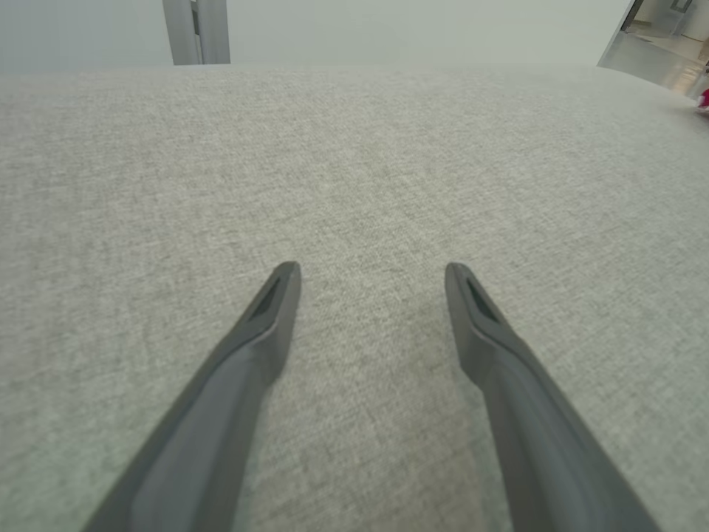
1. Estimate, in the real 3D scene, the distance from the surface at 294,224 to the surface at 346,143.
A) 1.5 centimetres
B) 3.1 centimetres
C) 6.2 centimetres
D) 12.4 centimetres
C
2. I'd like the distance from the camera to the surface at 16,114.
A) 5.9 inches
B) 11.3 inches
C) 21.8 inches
A
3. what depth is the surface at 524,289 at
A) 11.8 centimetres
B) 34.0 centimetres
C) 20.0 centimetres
A
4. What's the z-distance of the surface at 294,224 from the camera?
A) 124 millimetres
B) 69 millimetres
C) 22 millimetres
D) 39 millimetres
A
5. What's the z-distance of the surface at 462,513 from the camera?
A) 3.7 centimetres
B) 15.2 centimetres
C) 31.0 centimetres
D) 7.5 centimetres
D
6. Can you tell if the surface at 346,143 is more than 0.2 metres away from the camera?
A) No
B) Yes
A
